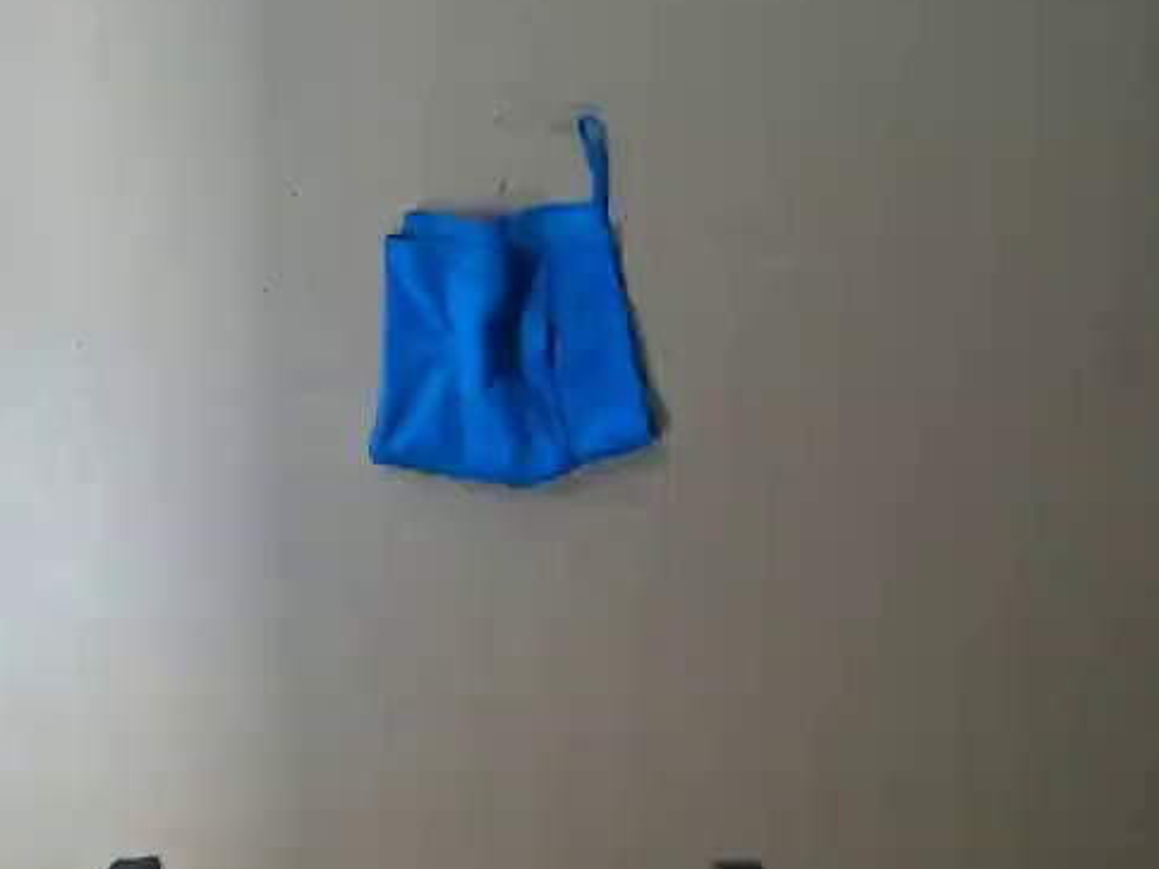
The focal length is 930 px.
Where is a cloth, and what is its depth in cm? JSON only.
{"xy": [511, 372], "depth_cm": 53.0}
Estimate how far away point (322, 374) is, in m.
0.546
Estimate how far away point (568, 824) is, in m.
0.620
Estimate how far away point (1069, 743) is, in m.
0.605
